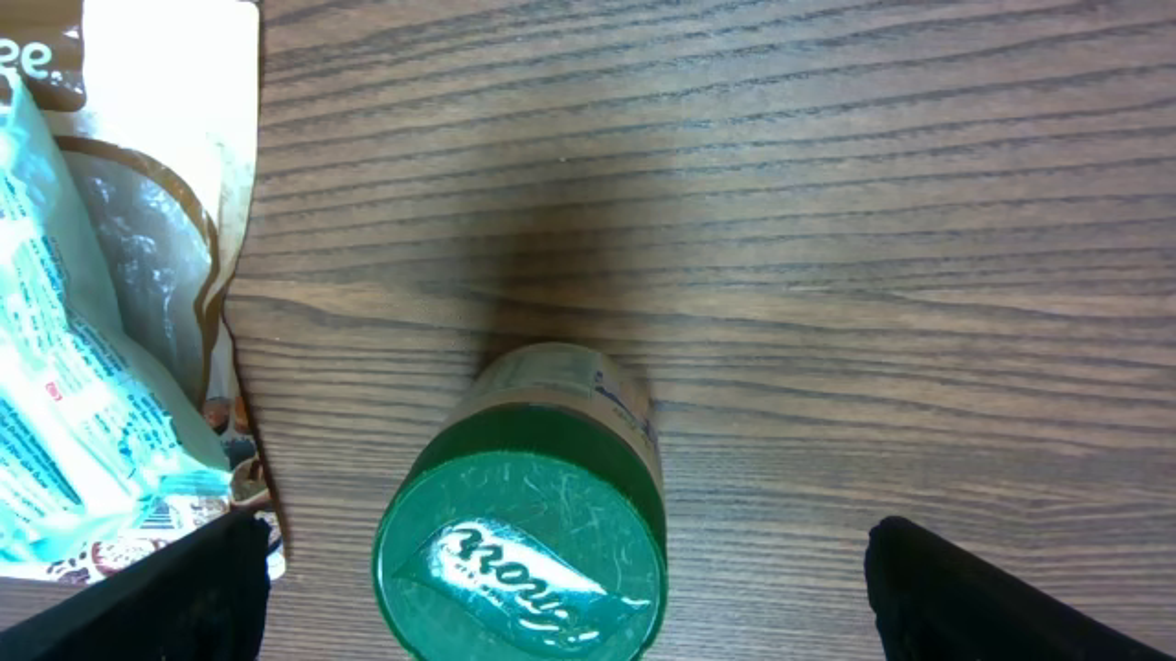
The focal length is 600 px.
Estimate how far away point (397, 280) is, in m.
0.200
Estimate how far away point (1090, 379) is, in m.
0.192
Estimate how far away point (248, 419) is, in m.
0.218
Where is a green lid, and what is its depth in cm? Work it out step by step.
Location: (520, 551)
Endpoints: (377, 533), (664, 533)
Size in the image = 664 - 377 = 287 px
Real size: about 6.1 cm
Distance from the camera = focal length * real size / size in the image = 600 * 6.1 / 287 = 12.8 cm
